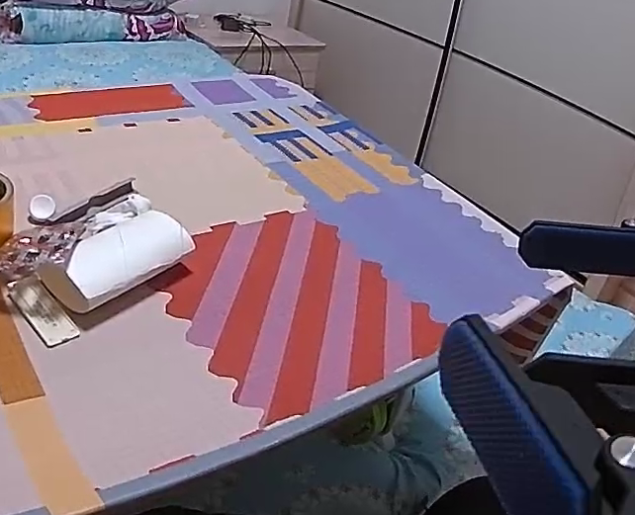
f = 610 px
Q: Okay, point (614, 91) versus point (498, 228): which one's closer to the camera?
A: point (498, 228)
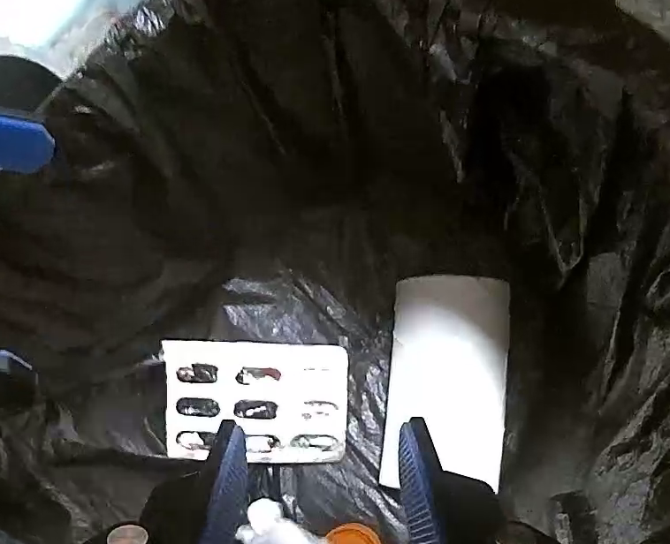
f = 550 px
Q: Okay, point (124, 334) versus point (434, 241): which one's closer to the camera?
A: point (124, 334)
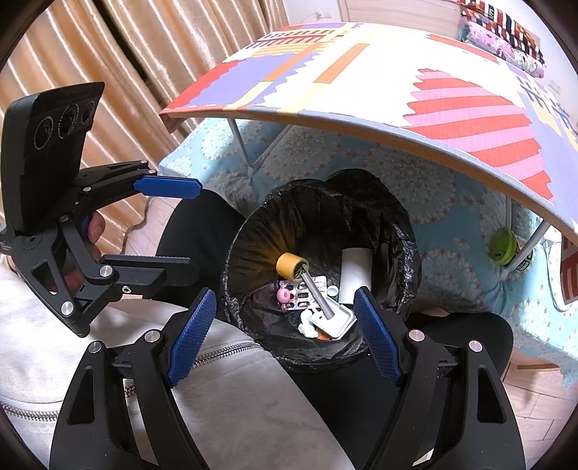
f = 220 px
Q: Okay, point (314, 356) versus point (214, 150): which one's closer to the camera?
A: point (314, 356)
